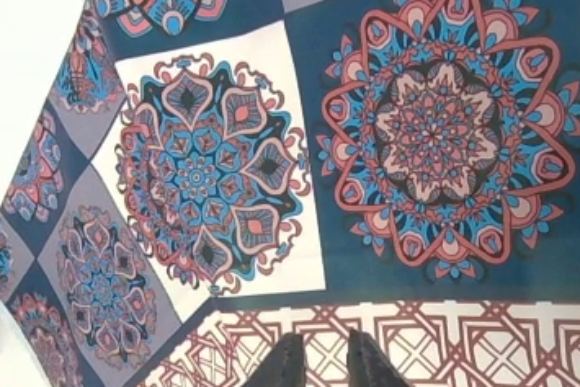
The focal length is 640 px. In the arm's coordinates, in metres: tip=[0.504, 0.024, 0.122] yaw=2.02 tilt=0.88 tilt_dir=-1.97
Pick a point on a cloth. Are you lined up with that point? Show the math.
Cloth: at (445, 131)
Spot straight below the gripper: (511, 258)
Gap right in the picture ≈ -0.027 m
Gap up in the picture ≈ 0.044 m
Picture right, in the arm's axes = (cos(yaw), sin(yaw)) = (cos(2.02), sin(2.02)) = (-0.434, 0.901)
Picture up, in the arm's axes = (-sin(yaw), cos(yaw)) = (-0.901, -0.434)
Move = gap right * picture right + gap up * picture up = -0.027 * (-0.434, 0.901) + 0.044 * (-0.901, -0.434) = (-0.028, -0.043) m
Goal = tip + move = (0.504, 0.024) + (-0.028, -0.043) = (0.476, -0.019) m
Length of the move = sqrt((-0.028)^2 + (-0.043)^2) = 0.051 m
Lined up (within 0.02 m)? 0.051 >= 0.02, so no
